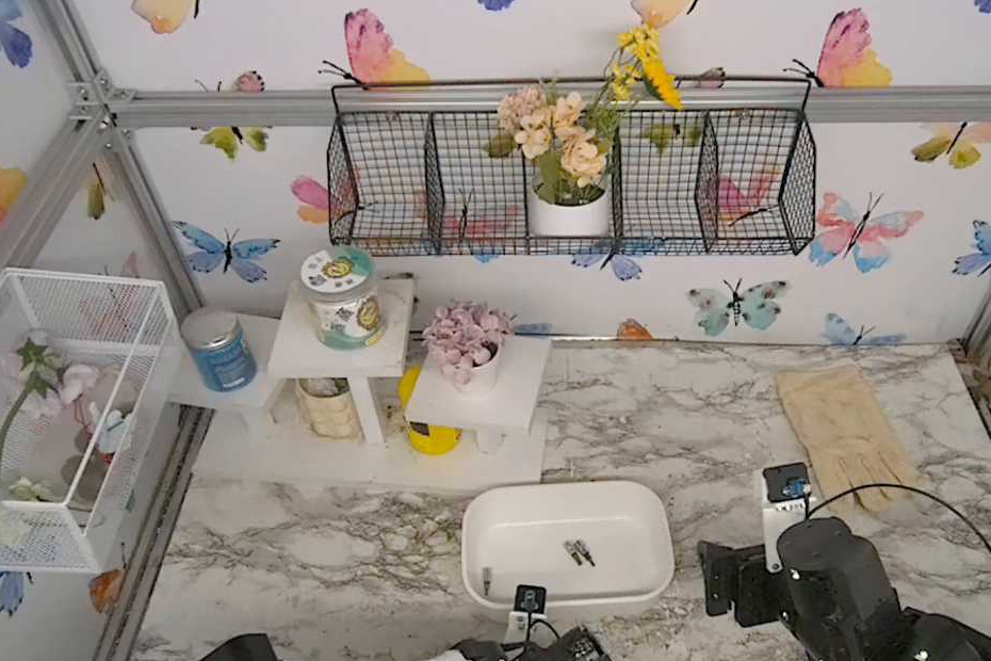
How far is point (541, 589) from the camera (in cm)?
82.2
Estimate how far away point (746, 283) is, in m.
1.185
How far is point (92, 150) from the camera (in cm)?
94.4
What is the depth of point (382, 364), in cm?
90.9
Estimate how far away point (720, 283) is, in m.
1.188
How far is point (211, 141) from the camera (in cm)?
100.8
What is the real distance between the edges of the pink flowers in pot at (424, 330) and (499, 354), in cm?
8.8
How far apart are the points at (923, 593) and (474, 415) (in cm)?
58.3
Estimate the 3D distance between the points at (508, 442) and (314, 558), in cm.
29.0
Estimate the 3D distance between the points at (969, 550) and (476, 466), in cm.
64.0
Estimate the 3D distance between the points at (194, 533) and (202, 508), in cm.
4.0
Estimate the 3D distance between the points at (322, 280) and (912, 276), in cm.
82.1
